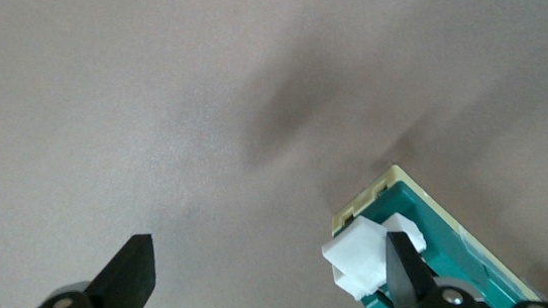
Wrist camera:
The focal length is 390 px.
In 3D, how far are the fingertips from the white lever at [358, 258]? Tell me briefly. The white lever at [358, 258] is located 3.8 cm from the end effector's fingertips.
